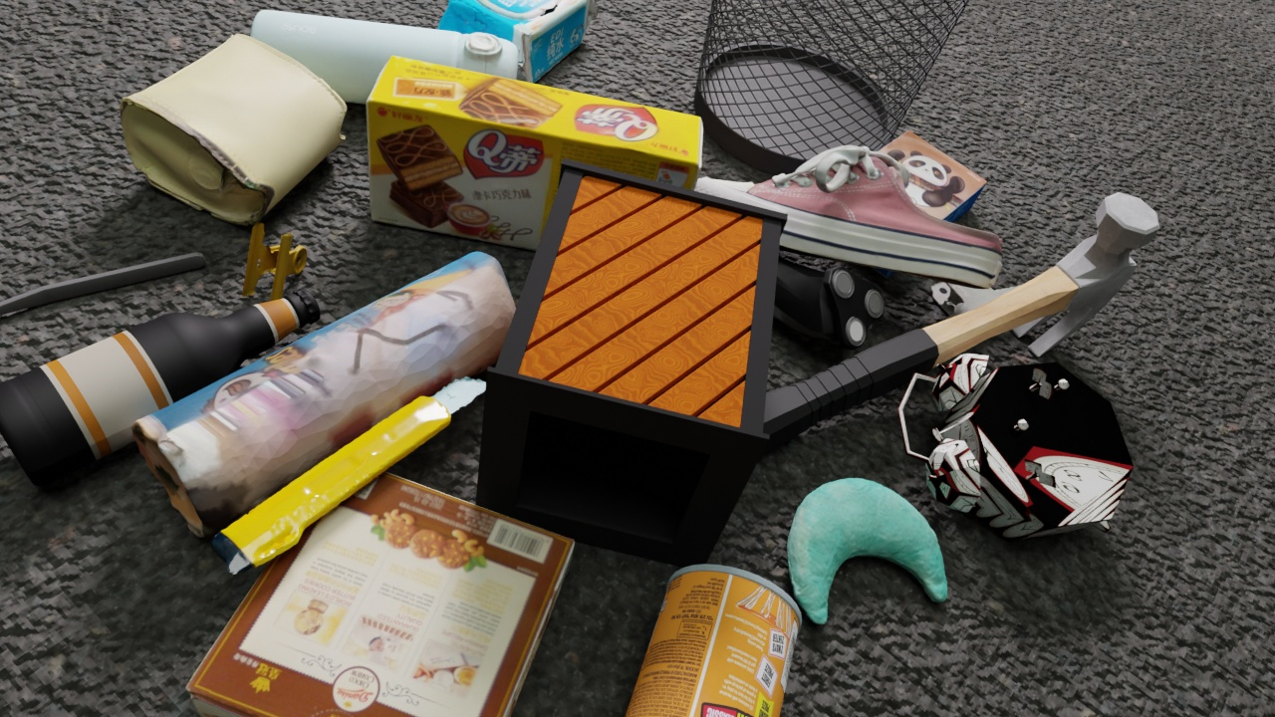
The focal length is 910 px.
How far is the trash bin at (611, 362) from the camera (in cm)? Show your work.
Opposite edges: (686, 190), (590, 545)
True span across the line of sight: about 22.1 cm
Span in pixels = sqrt((686 - 590)^2 + (545 - 190)^2) = 368 px
Depth = focal length * true span / span in pixels = 910 * 22.1 / 368 = 54.6 cm
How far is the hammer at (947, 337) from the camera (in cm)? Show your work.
Opposite edges: (767, 438), (1156, 232)
True span across the line of sight: about 30.8 cm
Span in pixels = sqrt((1156 - 767)^2 + (438 - 232)^2) = 440 px
Depth = focal length * true span / span in pixels = 910 * 30.8 / 440 = 63.7 cm
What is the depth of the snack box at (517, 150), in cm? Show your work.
Opposite edges: (367, 120), (695, 183)
True span across the line of sight: about 24.5 cm
Span in pixels = sqrt((695 - 367)^2 + (183 - 120)^2) = 334 px
Depth = focal length * true span / span in pixels = 910 * 24.5 / 334 = 66.8 cm
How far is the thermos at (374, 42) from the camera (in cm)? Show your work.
Opposite edges: (249, 34), (519, 64)
True span across the line of sight: about 22.3 cm
Span in pixels = sqrt((519 - 249)^2 + (64 - 34)^2) = 272 px
Depth = focal length * true span / span in pixels = 910 * 22.3 / 272 = 74.6 cm
